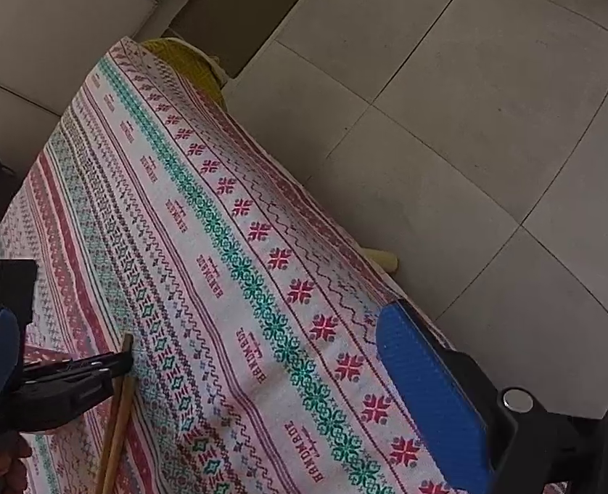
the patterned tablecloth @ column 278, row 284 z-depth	10.9 in
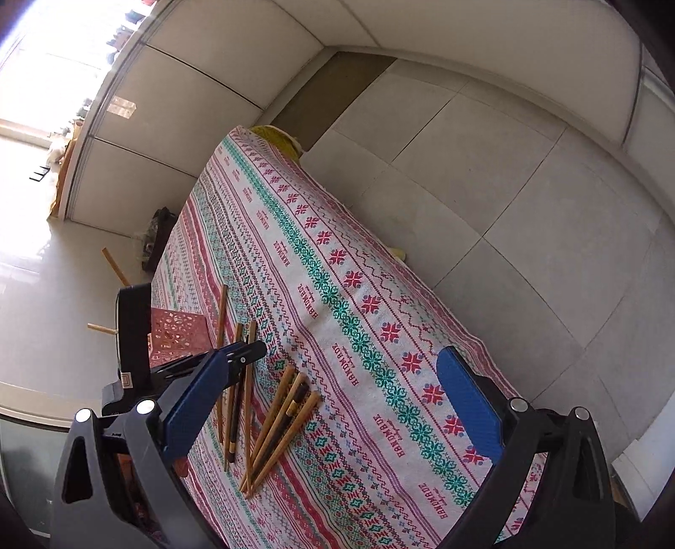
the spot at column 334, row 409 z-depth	8.0 in
